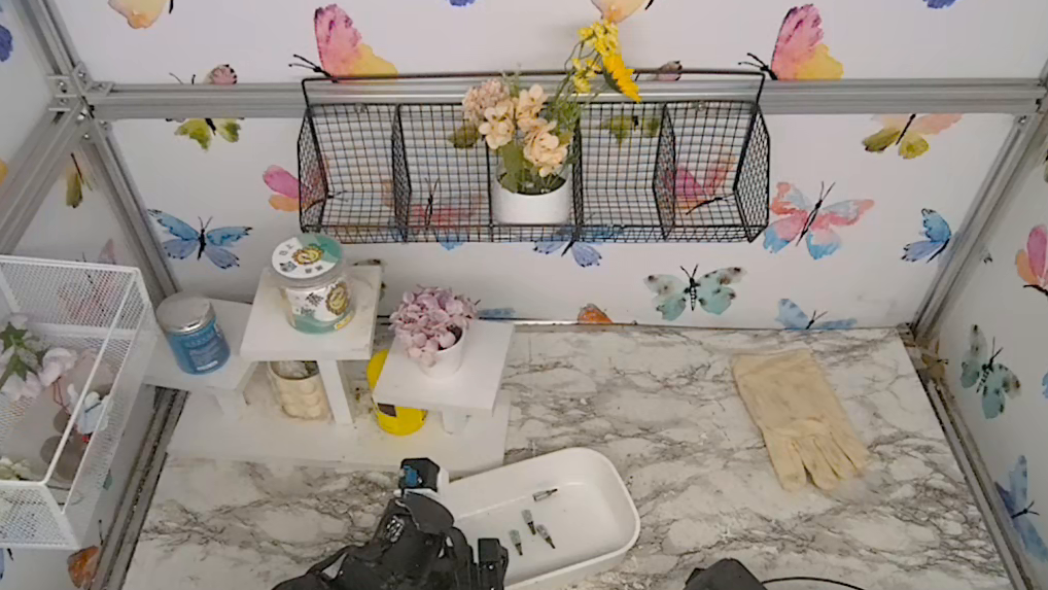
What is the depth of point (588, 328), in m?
1.253
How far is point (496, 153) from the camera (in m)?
0.827
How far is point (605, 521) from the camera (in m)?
1.013
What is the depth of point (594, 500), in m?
1.027
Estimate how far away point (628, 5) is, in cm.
90.4
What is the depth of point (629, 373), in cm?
118.5
